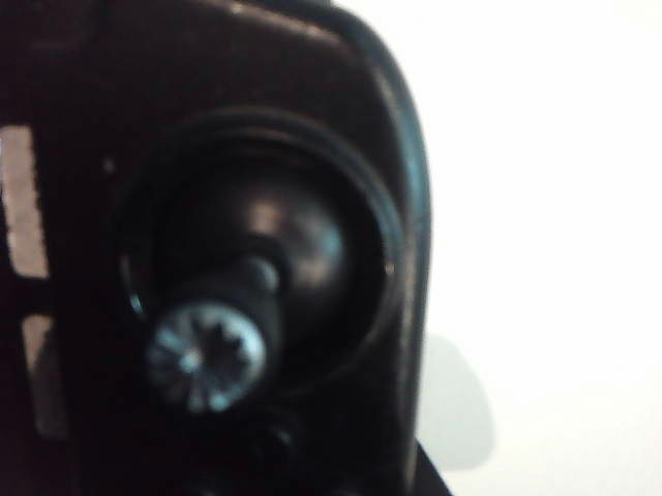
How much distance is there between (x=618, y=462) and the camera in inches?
4.36

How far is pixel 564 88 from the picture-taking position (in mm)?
83

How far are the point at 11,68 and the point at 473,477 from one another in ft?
0.389

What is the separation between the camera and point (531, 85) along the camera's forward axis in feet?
0.270

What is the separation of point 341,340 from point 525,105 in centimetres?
5.6

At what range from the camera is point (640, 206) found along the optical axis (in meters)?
0.091

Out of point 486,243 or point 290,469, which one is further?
point 486,243

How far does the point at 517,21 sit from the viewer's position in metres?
0.079

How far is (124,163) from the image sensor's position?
5.6 cm

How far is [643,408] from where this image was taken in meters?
0.106

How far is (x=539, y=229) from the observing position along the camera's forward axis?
9.2cm

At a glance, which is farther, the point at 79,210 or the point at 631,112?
the point at 631,112

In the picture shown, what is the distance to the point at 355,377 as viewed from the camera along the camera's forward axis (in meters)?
0.057

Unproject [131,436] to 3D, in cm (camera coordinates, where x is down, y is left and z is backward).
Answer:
(2.6, 2.8, -6.5)

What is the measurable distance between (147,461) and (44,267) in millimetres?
30

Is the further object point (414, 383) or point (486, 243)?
point (486, 243)

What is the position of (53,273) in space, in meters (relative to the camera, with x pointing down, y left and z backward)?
(0.003, 0.037, -0.061)

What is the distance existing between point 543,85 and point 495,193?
2.0 cm

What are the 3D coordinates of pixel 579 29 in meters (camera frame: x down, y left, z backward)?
(-0.036, -0.041, -0.079)

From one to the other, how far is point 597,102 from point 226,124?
0.067 meters

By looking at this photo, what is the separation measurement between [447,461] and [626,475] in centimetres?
4.3
